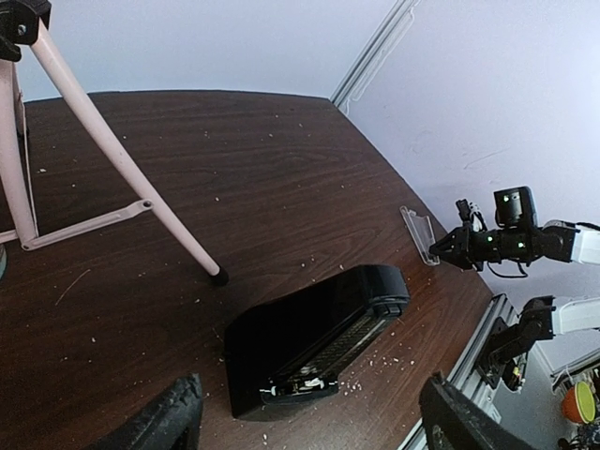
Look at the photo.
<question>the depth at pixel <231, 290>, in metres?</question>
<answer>0.356 m.</answer>
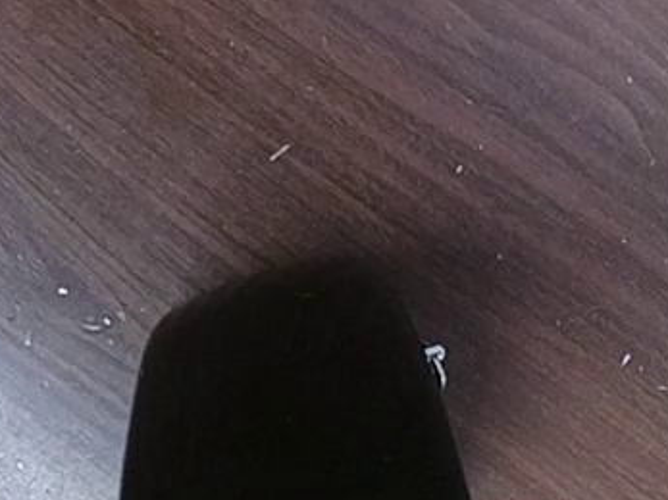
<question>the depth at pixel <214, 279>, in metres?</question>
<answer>0.244 m.</answer>
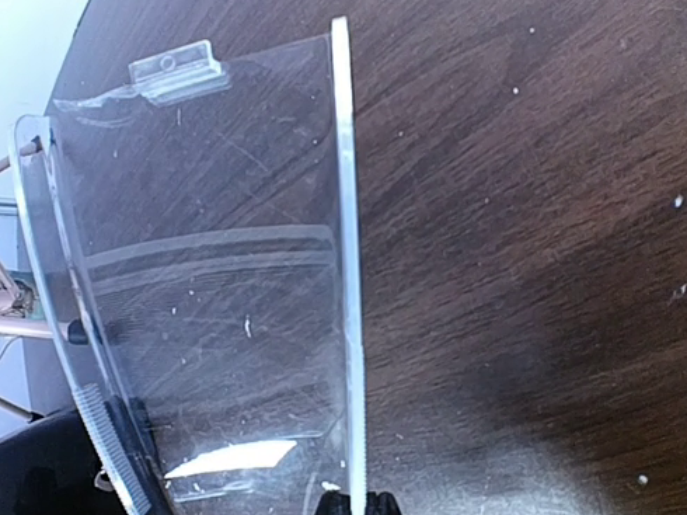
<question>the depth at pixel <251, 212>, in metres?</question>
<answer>0.176 m.</answer>
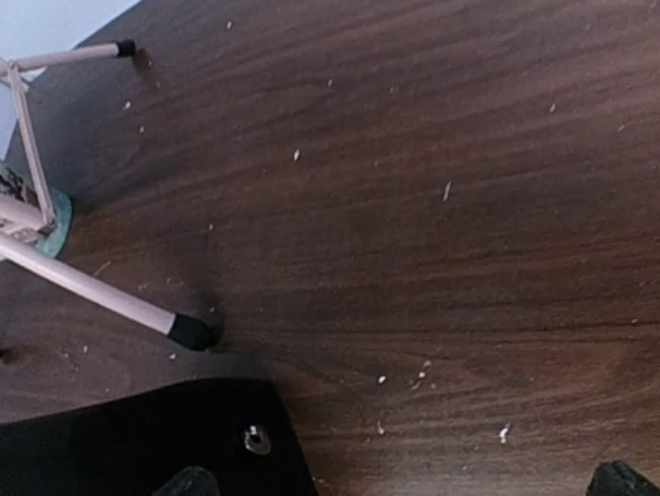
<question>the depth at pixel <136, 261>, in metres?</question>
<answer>0.386 m.</answer>
